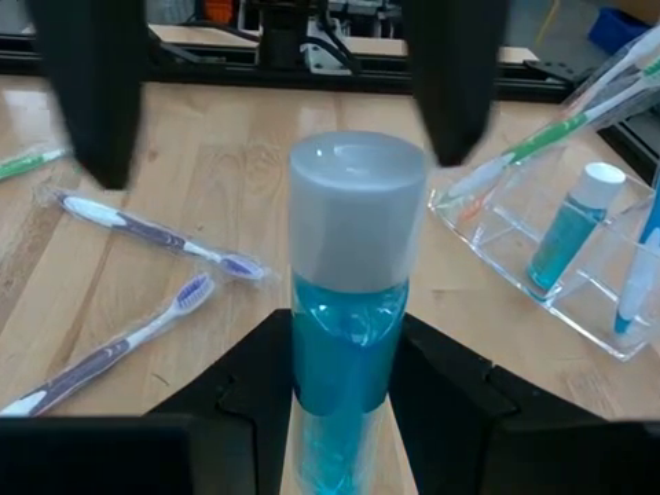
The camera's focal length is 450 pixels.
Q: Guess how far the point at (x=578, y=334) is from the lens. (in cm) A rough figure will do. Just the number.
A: 31
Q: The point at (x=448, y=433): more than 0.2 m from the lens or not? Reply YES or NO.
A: NO.
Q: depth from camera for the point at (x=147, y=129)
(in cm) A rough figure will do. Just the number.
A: 41
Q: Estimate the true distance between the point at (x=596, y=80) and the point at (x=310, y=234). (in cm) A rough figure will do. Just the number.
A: 32
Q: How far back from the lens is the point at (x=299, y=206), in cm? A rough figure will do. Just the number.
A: 7
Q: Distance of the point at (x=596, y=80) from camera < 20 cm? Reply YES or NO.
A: NO.
